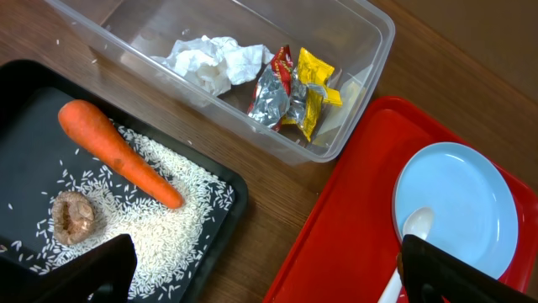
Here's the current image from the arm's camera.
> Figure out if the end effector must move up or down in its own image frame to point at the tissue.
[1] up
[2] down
1
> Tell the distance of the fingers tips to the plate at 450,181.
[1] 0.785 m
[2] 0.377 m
2
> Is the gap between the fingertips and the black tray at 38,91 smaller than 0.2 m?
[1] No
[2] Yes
1
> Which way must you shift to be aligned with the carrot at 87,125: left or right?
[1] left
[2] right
1
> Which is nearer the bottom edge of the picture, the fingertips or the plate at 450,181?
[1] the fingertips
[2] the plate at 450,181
1
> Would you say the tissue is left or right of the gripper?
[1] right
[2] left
2
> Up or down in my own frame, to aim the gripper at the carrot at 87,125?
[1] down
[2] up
1
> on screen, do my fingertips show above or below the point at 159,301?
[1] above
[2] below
1
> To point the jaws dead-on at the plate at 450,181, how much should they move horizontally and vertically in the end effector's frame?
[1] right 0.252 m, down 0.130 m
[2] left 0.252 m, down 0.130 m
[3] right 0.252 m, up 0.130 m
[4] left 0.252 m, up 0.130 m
1
